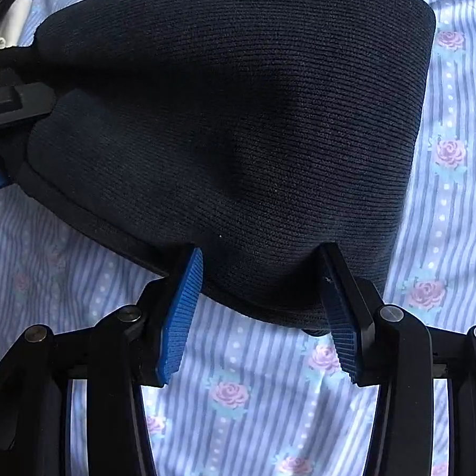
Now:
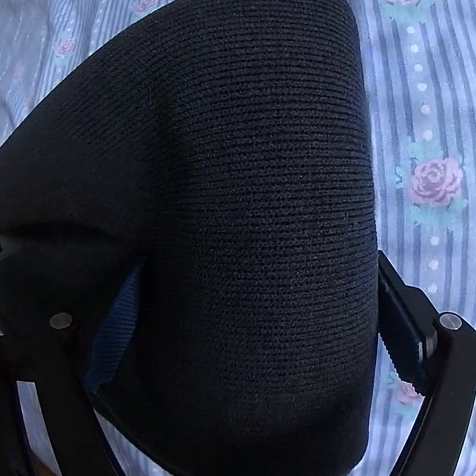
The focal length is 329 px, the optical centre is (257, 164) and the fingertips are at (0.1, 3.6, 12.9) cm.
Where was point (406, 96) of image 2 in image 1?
[440, 99]
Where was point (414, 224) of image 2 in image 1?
[435, 174]
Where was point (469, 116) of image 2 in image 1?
[474, 121]
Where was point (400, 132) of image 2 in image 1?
[434, 118]
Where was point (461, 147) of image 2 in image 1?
[467, 136]
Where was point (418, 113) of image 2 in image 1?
[446, 111]
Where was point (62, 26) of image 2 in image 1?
out of view
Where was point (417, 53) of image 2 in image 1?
[450, 78]
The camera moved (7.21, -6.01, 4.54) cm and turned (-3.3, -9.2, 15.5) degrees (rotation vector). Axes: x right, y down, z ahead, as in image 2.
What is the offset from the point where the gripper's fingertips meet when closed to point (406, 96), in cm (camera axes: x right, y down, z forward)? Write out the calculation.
In image 1: (440, 99)
Lens distortion: too large to triangulate
Depth by eye ≈ 12.1 cm
Right of the camera ≈ 6.0 cm
Down from the camera ≈ -2.7 cm
From the fingertips = (right, down, depth) − fingertips = (6.0, -2.7, 12.1) − (0.1, 3.6, 12.9) = (5.9, -6.3, -0.8) cm
Between the fingers? no
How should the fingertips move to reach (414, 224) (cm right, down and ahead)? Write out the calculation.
In image 1: (435, 174)
Lens distortion: too large to triangulate
Depth by eye ≈ 11.4 cm
Right of the camera ≈ 6.0 cm
Down from the camera ≈ 2.3 cm
From the fingertips = (right, down, depth) − fingertips = (6.0, 2.3, 11.4) − (0.1, 3.6, 12.9) = (5.9, -1.3, -1.5) cm
Between the fingers? no
